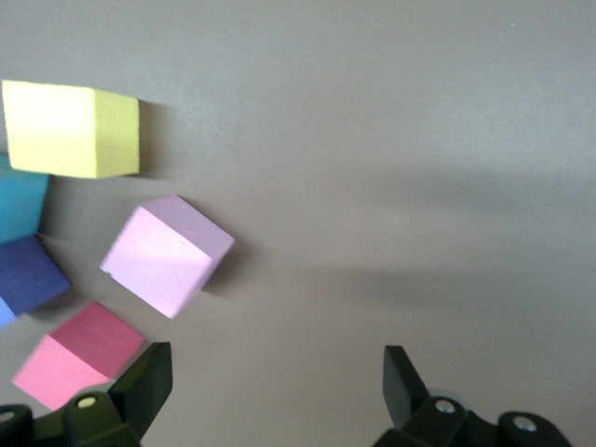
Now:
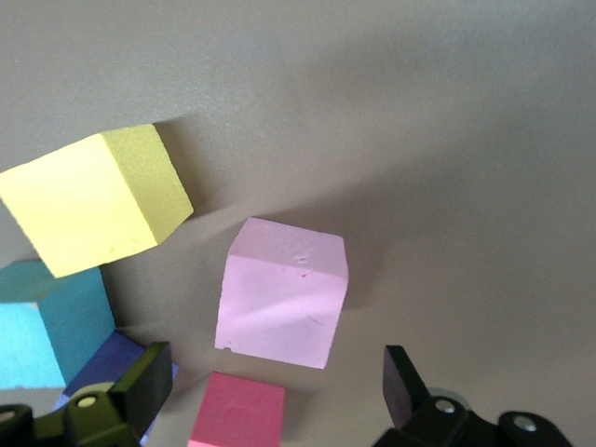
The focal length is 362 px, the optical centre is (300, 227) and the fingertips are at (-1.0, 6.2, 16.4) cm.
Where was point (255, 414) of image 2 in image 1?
[109, 343]
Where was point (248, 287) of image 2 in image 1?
[142, 234]
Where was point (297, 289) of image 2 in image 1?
[175, 251]
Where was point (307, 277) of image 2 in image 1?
[186, 246]
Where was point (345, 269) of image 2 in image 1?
[217, 255]
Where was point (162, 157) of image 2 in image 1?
[133, 125]
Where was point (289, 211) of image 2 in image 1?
[204, 203]
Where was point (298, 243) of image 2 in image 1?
[196, 225]
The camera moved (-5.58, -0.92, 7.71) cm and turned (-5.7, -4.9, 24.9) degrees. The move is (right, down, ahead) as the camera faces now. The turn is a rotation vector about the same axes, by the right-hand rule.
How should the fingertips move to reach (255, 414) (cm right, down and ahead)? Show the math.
Match in image 1: (109, 343)
Lens distortion: small
Without the rotation = (109, 343) rotated by (5.7, 4.9, -24.9) degrees = (206, 360)
Shift in y = 360 - 414 = -54 px
Pixels from centre = 360 - 227 = 133 px
Depth = (focal length × move down - pixels from centre × move ahead) / shift = (362 × (-0.92) - 133 × 7.71) / (-54) = (-333.04 - 1025.43) / (-54) = -1358.47 / (-54) = 25.2 cm
Right of the camera ≈ -3.2 cm
Down from the camera ≈ 13.2 cm
From the fingertips = (right, down, depth) - fingertips = (-3.2, 13.2, 25.2) - (-1.0, 6.2, 16.4) = (-2.2, 7.0, 8.8) cm
Between the fingers? no
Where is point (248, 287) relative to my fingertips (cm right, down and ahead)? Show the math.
Match in image 1: (142, 234)
Lens distortion: small
Without the rotation = (142, 234) rotated by (5.7, 4.9, -24.9) degrees = (187, 256)
Shift in x = 187 - 248 = -61 px
Pixels from centre = 187 - 300 = -113 px
Depth = (focal length × move right - pixels from centre × move ahead) / shift = (362 × (-5.58) - (-113) × 7.71) / (-61) = (-2019.96 - (-871.23)) / (-61) = -1148.73 / (-61) = 18.8 cm
Right of the camera = (x - centre x) × depth / focal length = (248 - 300) × 18.8 / 362 = -2.7 cm
Down from the camera = (y - centre y) × depth / focal length = (287 - 227) × 18.8 / 362 = 3.1 cm
From the fingertips = (right, down, depth) - fingertips = (-2.7, 3.1, 18.8) - (-1.0, 6.2, 16.4) = (-1.7, -3.1, 2.4) cm
Between the fingers? no
